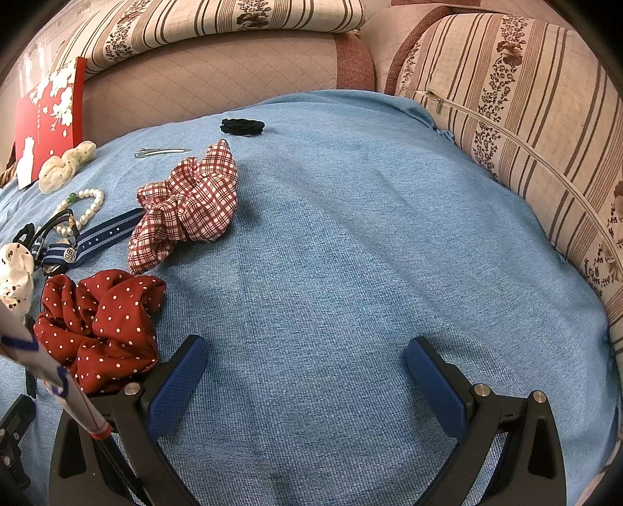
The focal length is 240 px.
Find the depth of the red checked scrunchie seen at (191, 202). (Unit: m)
Approximately 0.120 metres.
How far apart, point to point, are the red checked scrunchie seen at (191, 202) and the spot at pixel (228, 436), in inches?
About 4.7 inches.
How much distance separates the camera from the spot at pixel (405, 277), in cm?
Depth: 12.8 centimetres.
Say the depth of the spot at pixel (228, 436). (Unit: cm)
The spot at pixel (228, 436) sits about 7.6 centimetres away.
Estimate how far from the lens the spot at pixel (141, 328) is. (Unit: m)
Somewhere near 0.083 metres.
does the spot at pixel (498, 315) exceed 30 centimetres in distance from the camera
No
